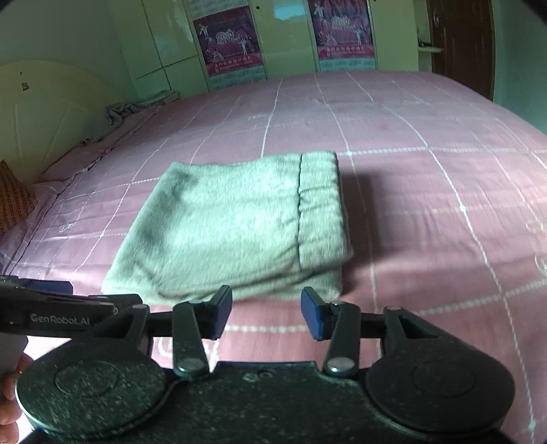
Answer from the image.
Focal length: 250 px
[request] If you stretched a string from the spot at 176,111 straight to the spot at 390,130, how long would it be?
a: 140 cm
b: 96 cm
[reply] b
[request] Estimate depth: the spot at 453,98.
a: 63 cm
b: 33 cm
c: 18 cm
[reply] a
[request] how far past the spot at 203,160 is the spot at 191,93, depth-wise
a: 114 cm
b: 171 cm
[reply] a
